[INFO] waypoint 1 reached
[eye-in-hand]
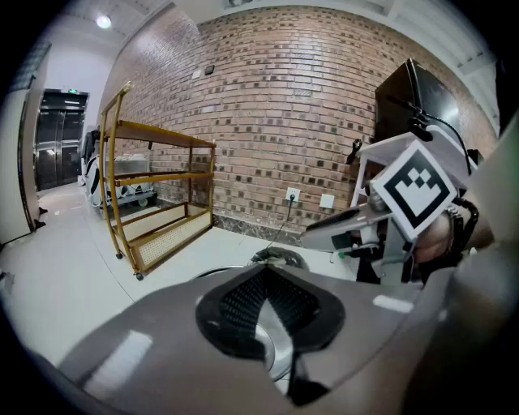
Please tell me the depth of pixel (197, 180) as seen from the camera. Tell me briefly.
Estimated at 993 millimeters.
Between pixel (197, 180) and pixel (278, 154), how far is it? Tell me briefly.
Around 719 millimeters.
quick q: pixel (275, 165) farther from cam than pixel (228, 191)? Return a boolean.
False
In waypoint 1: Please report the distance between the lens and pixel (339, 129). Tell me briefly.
662 millimeters.
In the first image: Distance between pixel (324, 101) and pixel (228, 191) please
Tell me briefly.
964 millimeters or so.
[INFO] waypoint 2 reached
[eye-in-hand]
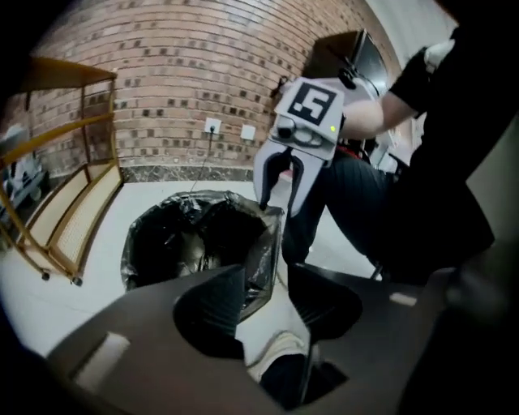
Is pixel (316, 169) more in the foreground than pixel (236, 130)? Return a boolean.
True
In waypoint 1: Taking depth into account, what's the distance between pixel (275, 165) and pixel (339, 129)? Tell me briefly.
I get 505 millimeters.
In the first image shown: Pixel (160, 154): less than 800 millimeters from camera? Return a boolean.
False
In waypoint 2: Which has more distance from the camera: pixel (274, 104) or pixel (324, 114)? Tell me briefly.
Pixel (274, 104), I'd say.
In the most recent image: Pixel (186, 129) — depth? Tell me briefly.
Looks like 607 millimeters.
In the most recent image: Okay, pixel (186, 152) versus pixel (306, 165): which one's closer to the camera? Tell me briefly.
It looks like pixel (306, 165) is nearer.
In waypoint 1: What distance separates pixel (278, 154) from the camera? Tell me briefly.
It's roughly 799 millimeters from the lens.
